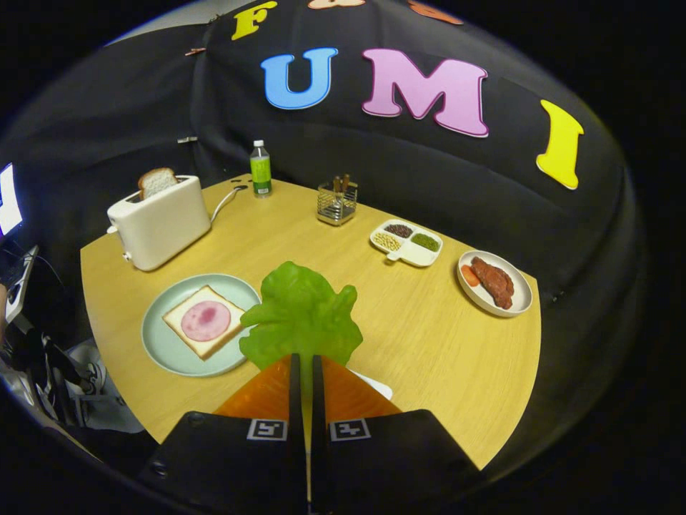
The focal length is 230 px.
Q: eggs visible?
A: nope
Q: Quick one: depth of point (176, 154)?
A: From the lens, point (176, 154) is about 33.9 inches away.
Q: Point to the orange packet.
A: This image doesn't seem to have an orange packet in it.
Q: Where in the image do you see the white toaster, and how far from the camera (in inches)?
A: (160, 222), 14.4 inches
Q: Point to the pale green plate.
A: (160, 343)
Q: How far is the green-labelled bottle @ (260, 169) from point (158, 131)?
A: The estimated distance from point (158, 131) to the green-labelled bottle @ (260, 169) is 28.4 inches.
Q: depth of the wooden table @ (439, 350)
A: The camera sees the wooden table @ (439, 350) at a depth of 12.4 inches.
